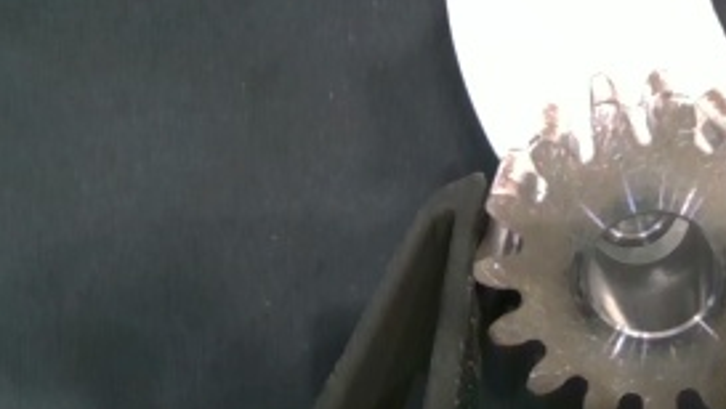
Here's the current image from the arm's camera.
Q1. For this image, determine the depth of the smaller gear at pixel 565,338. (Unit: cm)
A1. 10.0 cm

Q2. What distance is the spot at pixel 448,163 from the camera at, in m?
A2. 0.156 m

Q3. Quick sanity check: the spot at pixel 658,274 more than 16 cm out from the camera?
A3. no

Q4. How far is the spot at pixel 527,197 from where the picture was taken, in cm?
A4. 9.9 cm

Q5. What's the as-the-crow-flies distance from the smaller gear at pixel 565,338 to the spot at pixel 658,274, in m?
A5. 0.013 m

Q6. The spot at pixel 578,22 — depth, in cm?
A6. 14.2 cm

